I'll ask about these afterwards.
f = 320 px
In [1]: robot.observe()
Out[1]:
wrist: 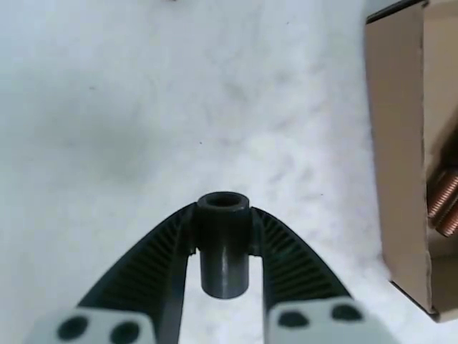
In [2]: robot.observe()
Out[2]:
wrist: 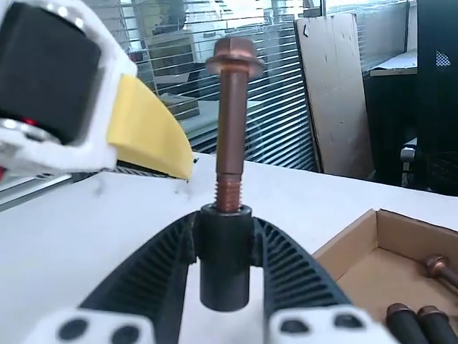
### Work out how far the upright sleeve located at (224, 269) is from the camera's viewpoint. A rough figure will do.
Around 0.12 meters

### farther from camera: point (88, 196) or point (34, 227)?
Point (88, 196)

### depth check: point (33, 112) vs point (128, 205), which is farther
Point (128, 205)

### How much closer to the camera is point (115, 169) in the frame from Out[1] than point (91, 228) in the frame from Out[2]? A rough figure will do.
0.29 meters

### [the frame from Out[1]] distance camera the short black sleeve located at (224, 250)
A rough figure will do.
Around 0.12 meters

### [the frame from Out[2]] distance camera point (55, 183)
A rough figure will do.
Around 0.62 meters

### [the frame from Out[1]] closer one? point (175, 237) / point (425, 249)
Point (175, 237)

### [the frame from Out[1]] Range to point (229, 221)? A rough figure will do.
Around 0.12 meters

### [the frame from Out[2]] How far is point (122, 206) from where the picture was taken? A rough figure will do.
Around 0.50 meters

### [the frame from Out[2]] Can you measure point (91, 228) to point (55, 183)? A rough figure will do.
Around 0.23 meters

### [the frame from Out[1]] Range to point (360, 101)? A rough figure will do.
Around 0.18 meters

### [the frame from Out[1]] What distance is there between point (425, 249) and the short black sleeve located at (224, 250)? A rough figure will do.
Around 0.10 meters

